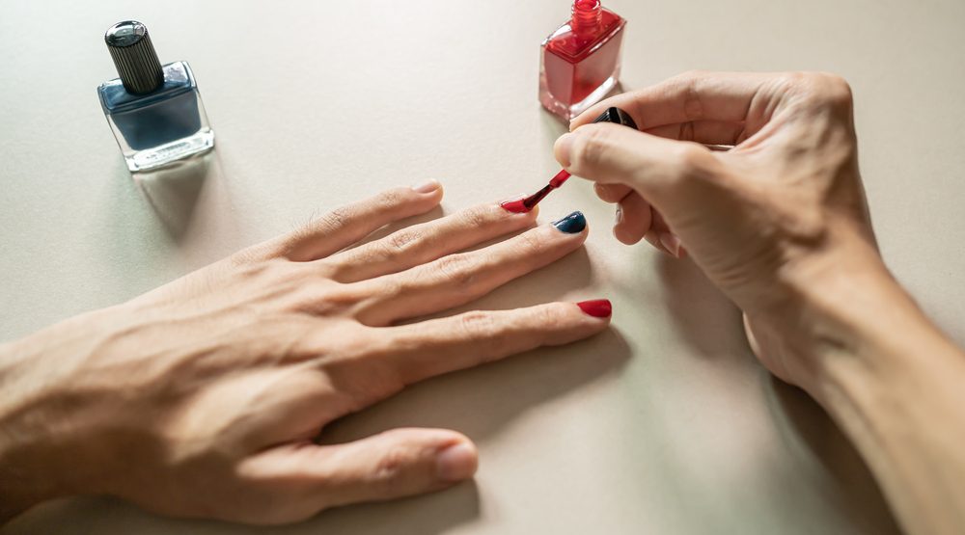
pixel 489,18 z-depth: 19.4 inches
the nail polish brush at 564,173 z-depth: 16.1 inches
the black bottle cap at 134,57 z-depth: 15.6 inches
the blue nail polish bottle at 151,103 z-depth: 16.1 inches
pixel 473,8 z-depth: 19.5 inches
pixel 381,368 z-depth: 14.3 inches
